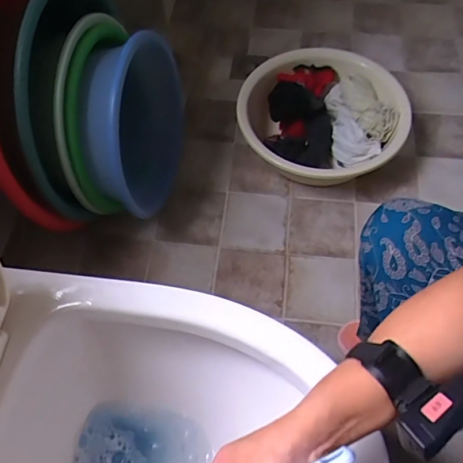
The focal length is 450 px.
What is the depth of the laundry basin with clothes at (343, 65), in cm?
105.4
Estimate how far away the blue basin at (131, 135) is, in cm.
94.1
